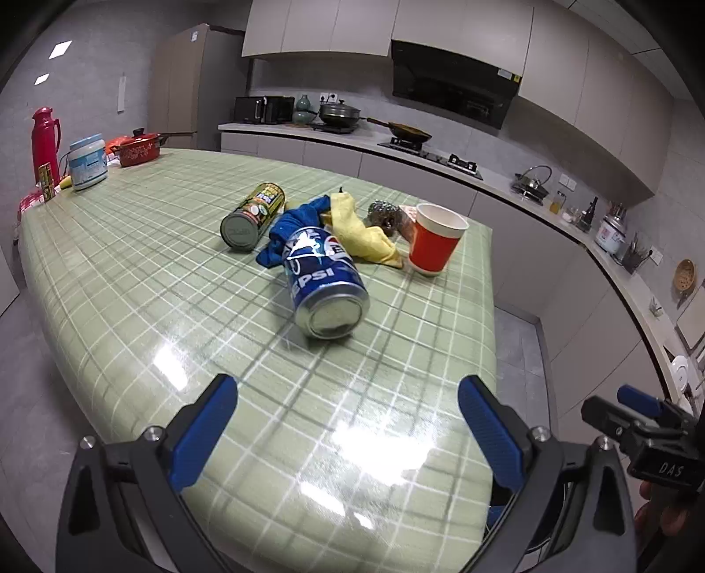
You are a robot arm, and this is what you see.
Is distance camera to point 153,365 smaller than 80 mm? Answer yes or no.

No

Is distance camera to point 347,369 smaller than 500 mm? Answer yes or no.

Yes

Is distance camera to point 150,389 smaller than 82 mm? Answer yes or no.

No

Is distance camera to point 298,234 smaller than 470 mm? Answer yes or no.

Yes

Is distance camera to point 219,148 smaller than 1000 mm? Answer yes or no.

No

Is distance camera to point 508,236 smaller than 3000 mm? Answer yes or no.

Yes

